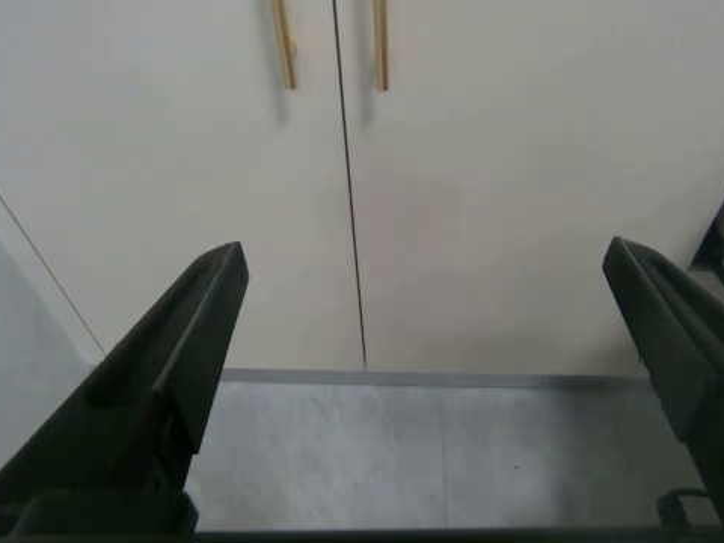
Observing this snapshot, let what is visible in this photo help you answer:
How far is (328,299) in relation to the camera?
62.7cm

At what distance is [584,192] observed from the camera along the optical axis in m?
0.50

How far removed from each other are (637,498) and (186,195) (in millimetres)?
706

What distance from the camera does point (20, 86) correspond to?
1.529ft

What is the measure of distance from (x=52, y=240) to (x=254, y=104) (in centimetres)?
31.2

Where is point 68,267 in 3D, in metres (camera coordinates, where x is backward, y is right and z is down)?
(-0.616, -0.355, -0.004)

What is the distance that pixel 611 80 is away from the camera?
0.42m

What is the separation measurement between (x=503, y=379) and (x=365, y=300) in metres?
0.30

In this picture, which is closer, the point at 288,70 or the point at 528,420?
the point at 288,70

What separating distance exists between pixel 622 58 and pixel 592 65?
25 millimetres

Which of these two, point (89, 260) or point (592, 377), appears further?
point (592, 377)

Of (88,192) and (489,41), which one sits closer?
(489,41)

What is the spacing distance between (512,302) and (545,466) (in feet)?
0.89

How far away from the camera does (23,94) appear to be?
18.52 inches

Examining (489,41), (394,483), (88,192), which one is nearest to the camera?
(489,41)

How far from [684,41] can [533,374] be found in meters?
0.52

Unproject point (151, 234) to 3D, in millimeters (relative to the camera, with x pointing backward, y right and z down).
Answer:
(-573, -238, -42)

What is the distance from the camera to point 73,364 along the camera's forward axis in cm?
72.8

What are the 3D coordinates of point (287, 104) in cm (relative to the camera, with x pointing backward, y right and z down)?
(-45.9, -6.8, -15.3)

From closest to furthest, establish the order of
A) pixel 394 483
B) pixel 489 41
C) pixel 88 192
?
pixel 489 41, pixel 88 192, pixel 394 483

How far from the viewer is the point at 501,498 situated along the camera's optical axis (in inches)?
26.37

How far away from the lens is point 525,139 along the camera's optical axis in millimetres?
466

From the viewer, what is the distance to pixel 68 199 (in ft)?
1.80
